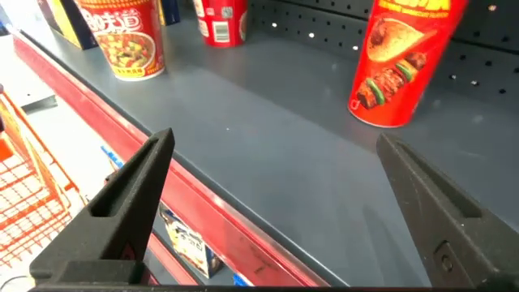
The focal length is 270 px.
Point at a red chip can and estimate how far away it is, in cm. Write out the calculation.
Location: (220, 13)
Endpoints: (199, 23), (246, 23)
Span in pixels = 246 - 199 = 47 px
True span ≈ 6.4 cm
Depth = focal length * true span / span in pixels = 270 * 6.4 / 47 = 36.8 cm
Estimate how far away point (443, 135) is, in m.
0.244
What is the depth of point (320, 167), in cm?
21.4
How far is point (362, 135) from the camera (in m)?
0.241
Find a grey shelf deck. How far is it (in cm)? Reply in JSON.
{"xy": [274, 145], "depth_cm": 23.1}
